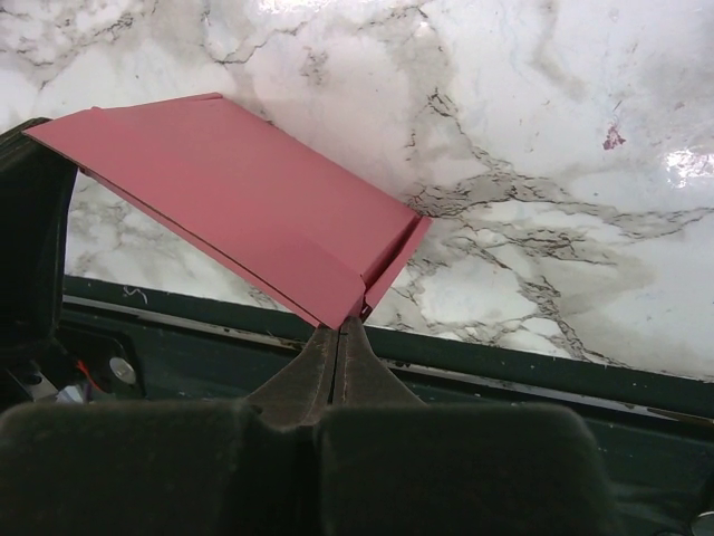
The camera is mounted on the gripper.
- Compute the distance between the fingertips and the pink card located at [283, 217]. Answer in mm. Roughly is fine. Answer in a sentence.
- The gap from the gripper tips to the pink card located at [283, 217] is around 47 mm.
